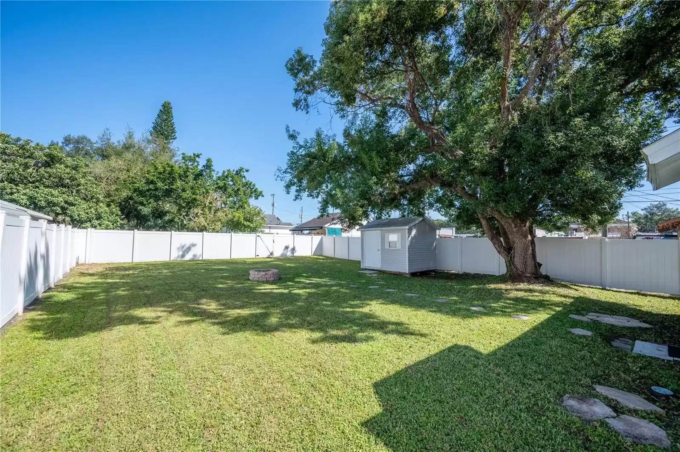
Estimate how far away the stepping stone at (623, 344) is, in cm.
343.8
